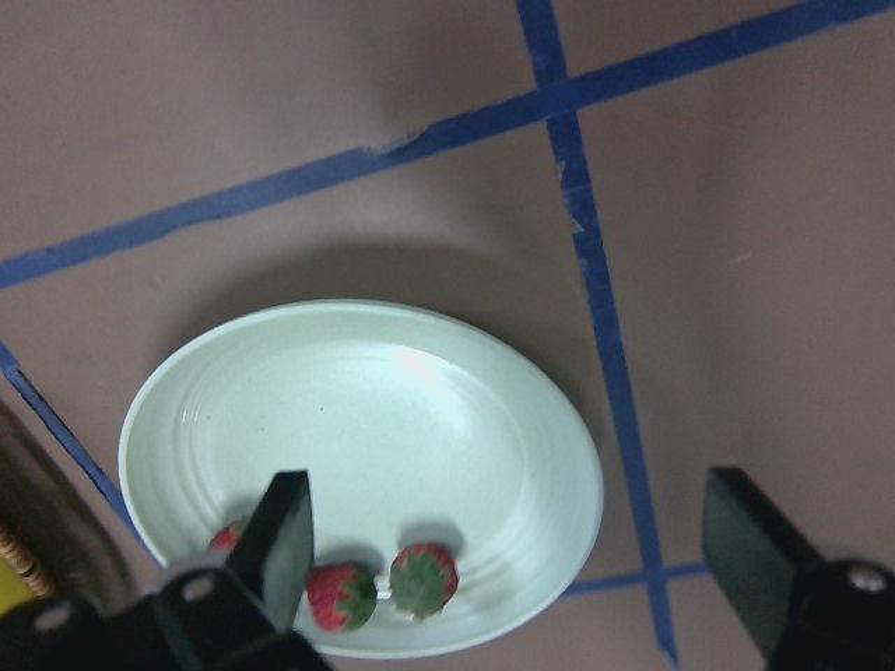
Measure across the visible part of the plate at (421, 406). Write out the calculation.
Actual span: about 19.1 cm
Opposite edges: (166, 361), (569, 582)
Apparent span = sqrt((569 - 166)^2 + (582 - 361)^2) = 460 px
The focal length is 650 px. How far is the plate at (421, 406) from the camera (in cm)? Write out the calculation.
Depth = focal length * actual span / apparent span = 650 * 19.1 / 460 = 27.0 cm
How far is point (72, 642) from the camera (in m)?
0.089
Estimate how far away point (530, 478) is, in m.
0.275
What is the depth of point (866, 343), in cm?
25.0
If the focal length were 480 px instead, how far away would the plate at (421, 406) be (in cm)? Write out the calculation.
Depth = focal length * actual span / apparent span = 480 * 19.1 / 460 = 19.9 cm
